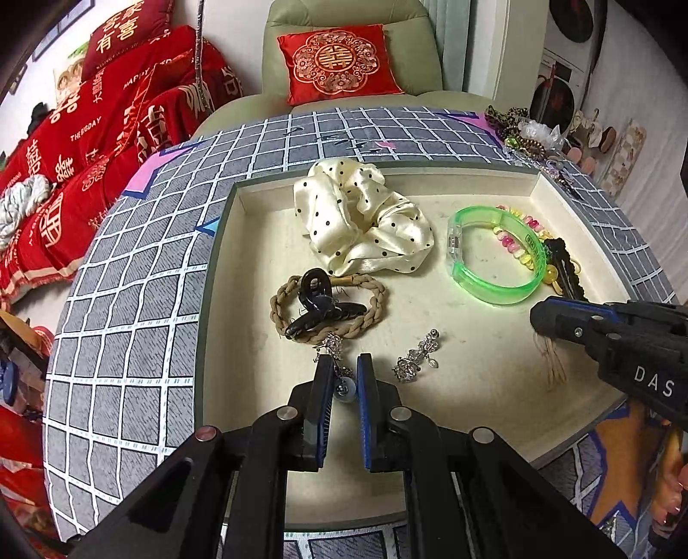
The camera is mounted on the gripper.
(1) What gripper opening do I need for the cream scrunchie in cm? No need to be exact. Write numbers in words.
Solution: eight centimetres
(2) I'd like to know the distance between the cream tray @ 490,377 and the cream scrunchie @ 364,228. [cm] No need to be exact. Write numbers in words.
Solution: eleven centimetres
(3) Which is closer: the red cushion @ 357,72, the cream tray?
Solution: the cream tray
